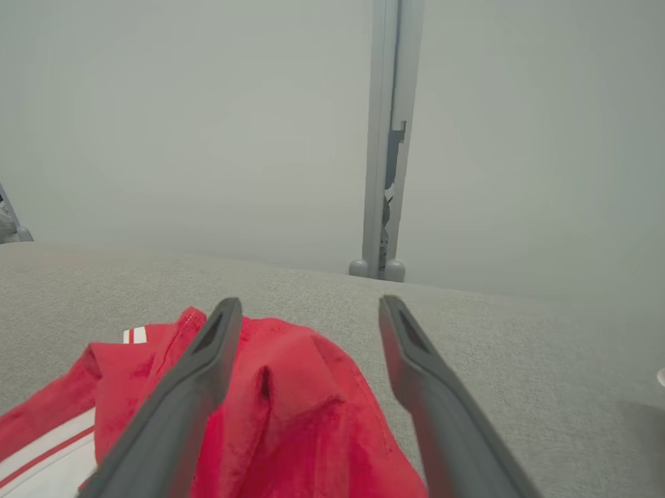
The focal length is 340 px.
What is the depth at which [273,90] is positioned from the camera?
613mm

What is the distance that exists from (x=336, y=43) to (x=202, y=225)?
45.6 cm

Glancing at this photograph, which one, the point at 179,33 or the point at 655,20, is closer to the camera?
the point at 655,20

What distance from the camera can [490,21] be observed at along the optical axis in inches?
20.13

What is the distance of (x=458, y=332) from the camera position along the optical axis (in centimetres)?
31.8

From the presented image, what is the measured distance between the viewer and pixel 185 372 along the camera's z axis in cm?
7.2

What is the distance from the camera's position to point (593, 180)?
564mm

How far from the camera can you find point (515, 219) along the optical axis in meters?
0.620

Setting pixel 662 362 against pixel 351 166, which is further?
pixel 351 166

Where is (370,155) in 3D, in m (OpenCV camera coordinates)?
(0.065, -0.165, 0.627)

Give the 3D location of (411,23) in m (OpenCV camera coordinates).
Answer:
(0.115, -0.331, 0.535)

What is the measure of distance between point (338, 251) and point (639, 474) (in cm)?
57.0

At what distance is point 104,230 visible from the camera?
84.9 centimetres

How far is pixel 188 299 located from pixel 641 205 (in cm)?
68.2

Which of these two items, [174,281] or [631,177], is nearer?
[174,281]

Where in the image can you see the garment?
(292, 416)

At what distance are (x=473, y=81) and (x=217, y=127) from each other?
450 millimetres

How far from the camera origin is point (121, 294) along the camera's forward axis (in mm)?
359
